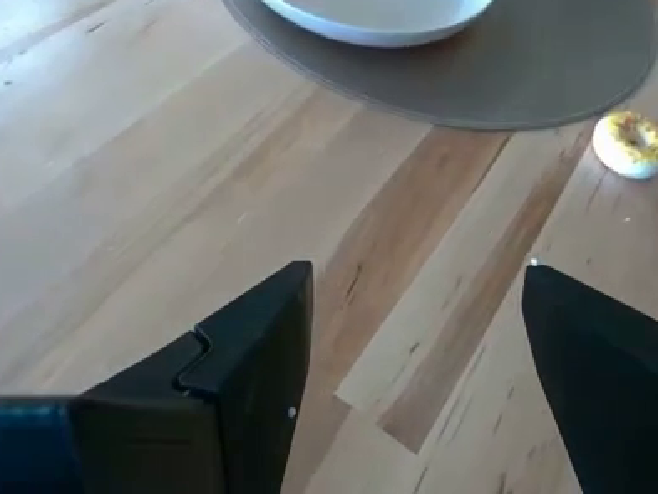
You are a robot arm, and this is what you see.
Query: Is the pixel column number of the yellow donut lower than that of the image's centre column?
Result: no
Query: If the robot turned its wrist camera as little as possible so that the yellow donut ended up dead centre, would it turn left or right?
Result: right
